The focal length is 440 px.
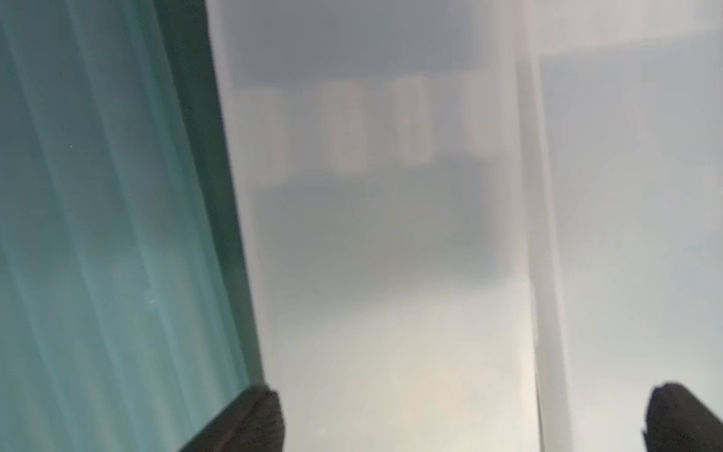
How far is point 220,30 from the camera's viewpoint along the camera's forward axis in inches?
3.85

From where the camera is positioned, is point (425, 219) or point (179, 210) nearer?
point (425, 219)

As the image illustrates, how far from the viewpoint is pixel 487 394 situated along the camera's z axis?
0.125m

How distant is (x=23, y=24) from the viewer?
4.78 inches

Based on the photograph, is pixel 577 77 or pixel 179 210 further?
pixel 179 210

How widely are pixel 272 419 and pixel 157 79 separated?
84 millimetres

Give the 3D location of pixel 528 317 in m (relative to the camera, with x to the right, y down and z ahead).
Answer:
(0.047, 0.024, 0.124)

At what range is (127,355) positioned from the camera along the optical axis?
14.2 cm

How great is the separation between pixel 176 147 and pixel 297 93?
0.044 metres

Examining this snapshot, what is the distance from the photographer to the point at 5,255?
134 millimetres

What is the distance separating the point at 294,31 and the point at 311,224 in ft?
0.135

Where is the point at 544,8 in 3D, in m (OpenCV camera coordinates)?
(0.048, -0.054, 0.106)

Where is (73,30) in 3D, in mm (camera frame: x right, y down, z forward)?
(-69, -46, 122)

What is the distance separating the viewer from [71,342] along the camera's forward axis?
0.141m

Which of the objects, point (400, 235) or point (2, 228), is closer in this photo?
point (400, 235)

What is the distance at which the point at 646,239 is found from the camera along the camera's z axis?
0.122m

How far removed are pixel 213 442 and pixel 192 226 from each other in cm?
6.1

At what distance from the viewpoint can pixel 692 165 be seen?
4.62 inches

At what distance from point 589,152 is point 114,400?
5.72 inches

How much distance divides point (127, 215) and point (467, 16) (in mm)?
101

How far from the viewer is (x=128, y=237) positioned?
0.135m
